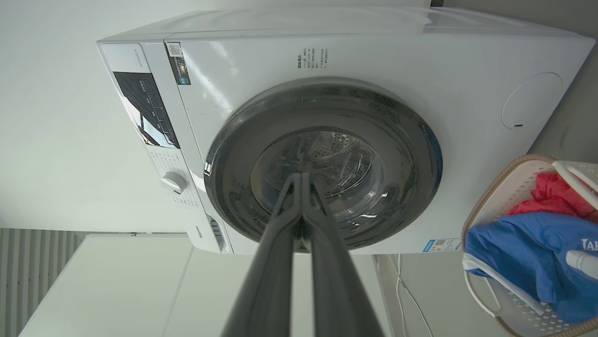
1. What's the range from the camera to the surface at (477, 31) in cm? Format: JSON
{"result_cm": 34.8}
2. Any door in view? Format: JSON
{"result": true}
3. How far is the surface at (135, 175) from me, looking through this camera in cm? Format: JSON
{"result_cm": 130.0}
